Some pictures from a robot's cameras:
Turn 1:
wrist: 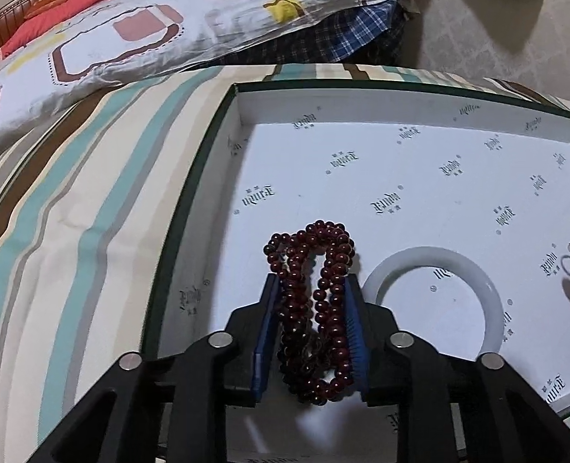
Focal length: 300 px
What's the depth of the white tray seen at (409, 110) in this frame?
19.0 cm
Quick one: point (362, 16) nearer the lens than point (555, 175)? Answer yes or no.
no
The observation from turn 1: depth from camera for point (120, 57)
36.5 cm
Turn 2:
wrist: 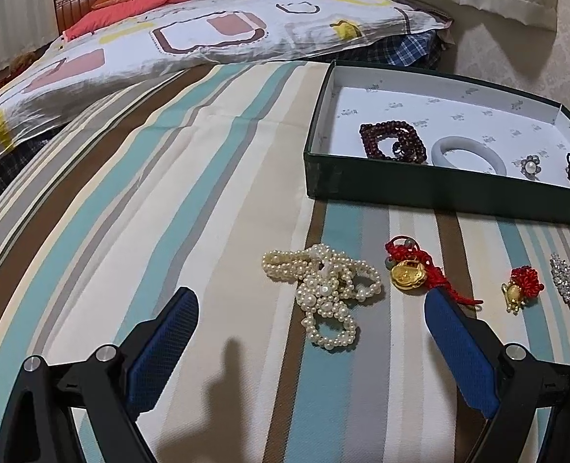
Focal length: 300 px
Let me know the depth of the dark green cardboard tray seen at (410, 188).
17.4 cm
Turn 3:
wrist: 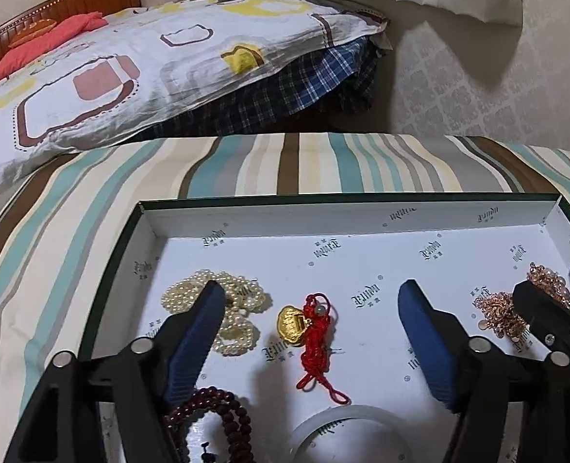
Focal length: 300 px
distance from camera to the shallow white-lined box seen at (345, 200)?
18.2 cm
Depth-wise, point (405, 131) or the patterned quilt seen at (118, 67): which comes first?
the patterned quilt seen at (118, 67)
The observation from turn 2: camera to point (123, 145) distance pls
27.2 cm
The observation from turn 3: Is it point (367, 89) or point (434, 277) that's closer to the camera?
point (434, 277)
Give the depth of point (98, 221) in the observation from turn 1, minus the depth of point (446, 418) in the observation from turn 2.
6.5 cm
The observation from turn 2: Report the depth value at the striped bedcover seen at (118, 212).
20.3 cm
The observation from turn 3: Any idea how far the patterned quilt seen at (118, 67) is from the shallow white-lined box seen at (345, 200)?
54.3 cm
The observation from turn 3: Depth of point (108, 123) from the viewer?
39.2 cm
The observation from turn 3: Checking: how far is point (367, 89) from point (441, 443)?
90.4 cm
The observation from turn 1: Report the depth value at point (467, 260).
13.1 cm
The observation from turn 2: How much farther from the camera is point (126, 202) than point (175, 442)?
10.8 cm
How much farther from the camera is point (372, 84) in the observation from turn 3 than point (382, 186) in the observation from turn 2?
62.8 cm
